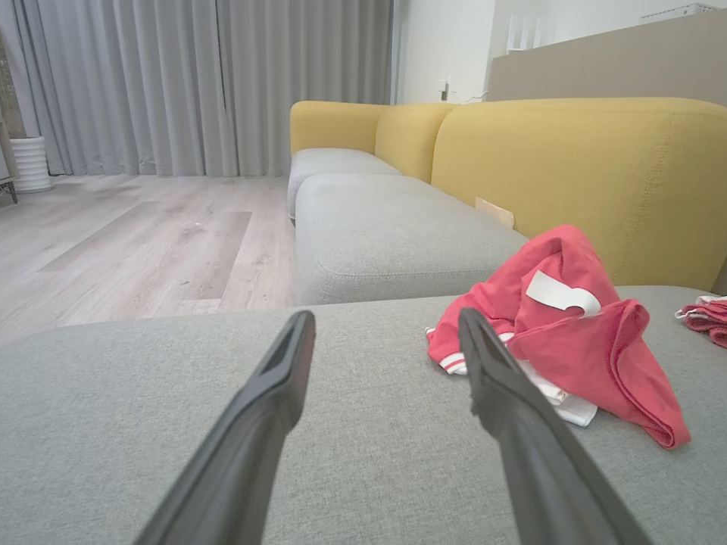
When the surface at <457, 185> and the surface at <344, 85> are compared by camera distance, the farther is the surface at <344, 85>.
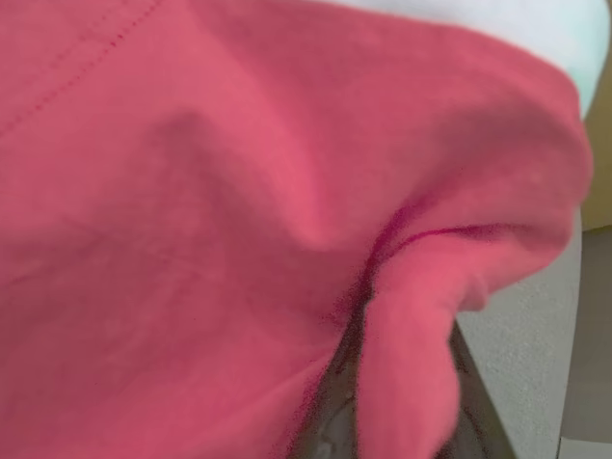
When the surface at <533, 371> and the surface at <594, 294> are compared by camera distance, the farther is the surface at <594, 294>.
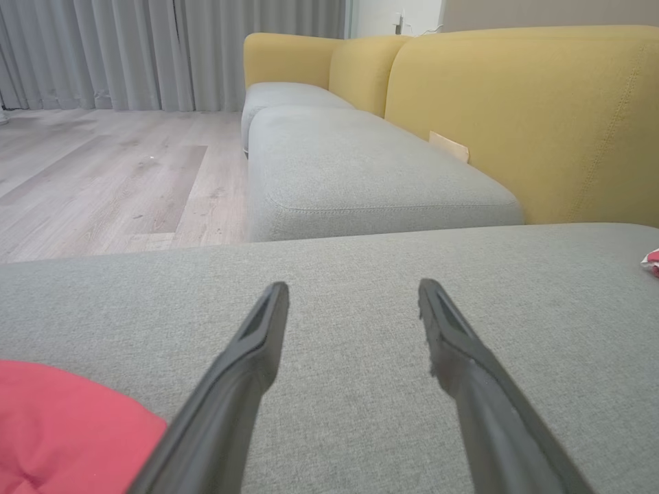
When the surface at <269, 138> and the surface at <288, 193> are compared by camera distance, the farther is the surface at <269, 138>.
